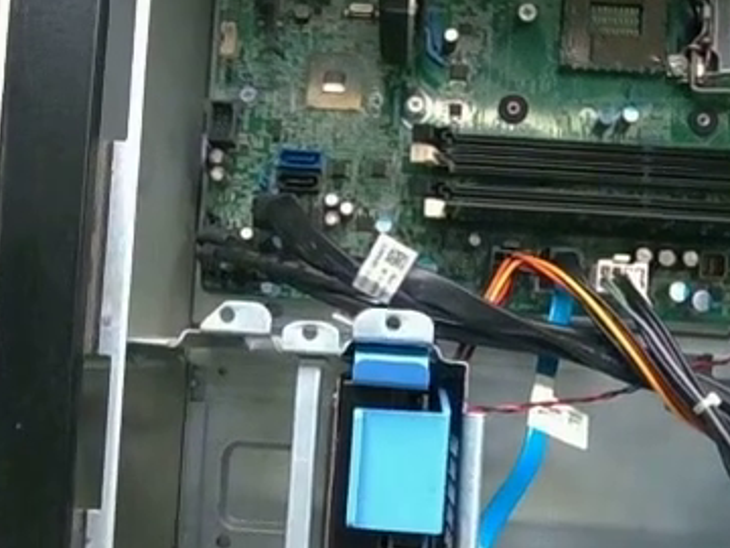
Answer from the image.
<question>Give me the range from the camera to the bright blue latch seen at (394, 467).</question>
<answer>6.9 inches</answer>
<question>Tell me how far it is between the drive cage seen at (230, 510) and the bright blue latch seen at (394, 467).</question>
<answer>6.9 inches</answer>
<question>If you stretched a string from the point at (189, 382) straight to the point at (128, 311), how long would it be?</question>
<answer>6.6 inches</answer>
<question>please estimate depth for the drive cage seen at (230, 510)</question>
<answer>12.9 inches</answer>
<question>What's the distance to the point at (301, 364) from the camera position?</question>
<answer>7.1 inches</answer>
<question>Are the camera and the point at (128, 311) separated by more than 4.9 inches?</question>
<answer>Yep</answer>
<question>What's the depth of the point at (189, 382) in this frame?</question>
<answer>13.1 inches</answer>
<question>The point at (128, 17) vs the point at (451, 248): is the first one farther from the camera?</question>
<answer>Nope</answer>
